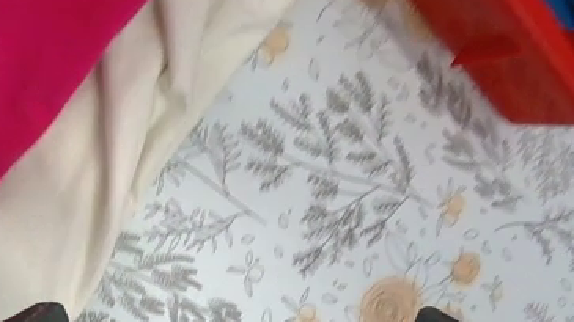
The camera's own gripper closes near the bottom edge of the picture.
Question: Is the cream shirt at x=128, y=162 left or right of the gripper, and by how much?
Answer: 4.4 centimetres left

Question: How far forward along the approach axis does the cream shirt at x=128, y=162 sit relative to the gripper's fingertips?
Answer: 10.0 centimetres

